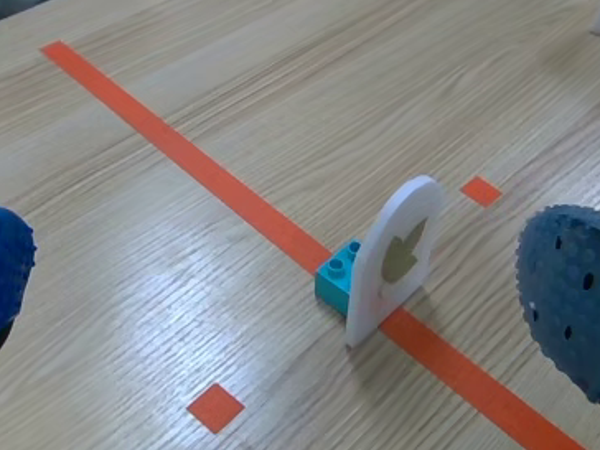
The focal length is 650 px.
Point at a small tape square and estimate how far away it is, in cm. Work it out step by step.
Location: (216, 406)
Edges: (202, 394), (230, 422)
Size in the image = sqrt((230 - 202)^2 + (422 - 394)^2) = 40 px
Real size ≈ 1.9 cm
Depth = focal length * real size / size in the image = 650 * 1.9 / 40 = 30.9 cm
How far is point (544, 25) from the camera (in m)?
0.529
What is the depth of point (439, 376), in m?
0.318
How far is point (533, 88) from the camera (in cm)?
47.4
